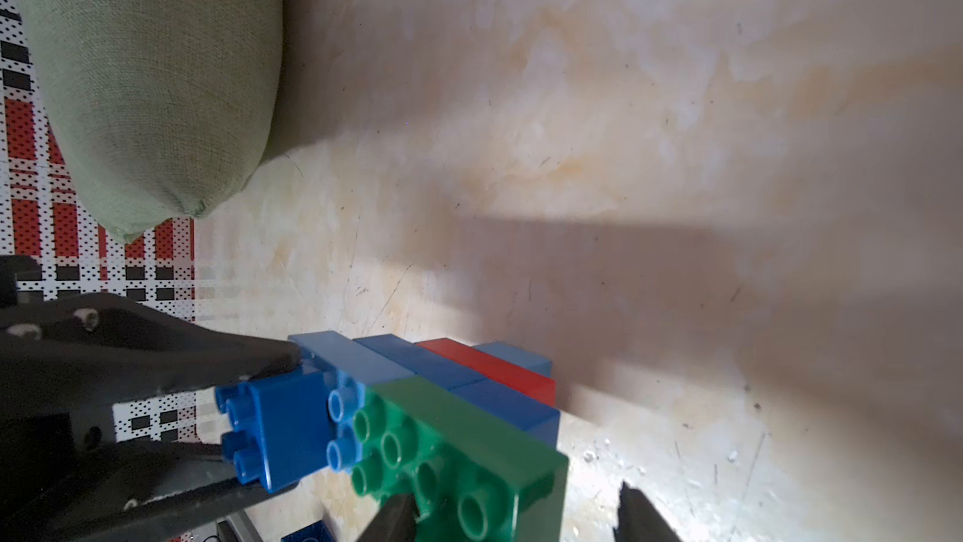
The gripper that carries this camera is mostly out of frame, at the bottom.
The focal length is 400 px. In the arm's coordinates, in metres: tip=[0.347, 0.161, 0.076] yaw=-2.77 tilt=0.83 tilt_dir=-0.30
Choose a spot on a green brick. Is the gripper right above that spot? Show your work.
Green brick: pixel (485, 477)
Going straight down, the gripper lands at: (513, 524)
Gap right in the picture ≈ 0.007 m (measured parallel to the ground, though from here the point appears left of the landing spot)
Gap up in the picture ≈ 0.017 m
Picture right, in the arm's axes = (cos(yaw), sin(yaw)) = (cos(-2.77), sin(-2.77)) = (-0.932, -0.363)
Picture up, in the arm's axes = (-sin(yaw), cos(yaw)) = (0.363, -0.932)
Move = gap right · picture right + gap up · picture up = 0.007 · (-0.932, -0.363) + 0.017 · (0.363, -0.932) = (0.000, -0.018) m
Target = tip + move = (0.347, 0.161) + (0.000, -0.018) = (0.347, 0.143) m
Length of the move = √(0.000² + (-0.018)²) = 0.018 m
Lined up (within 0.02 m)? 0.018 < 0.02, so yes
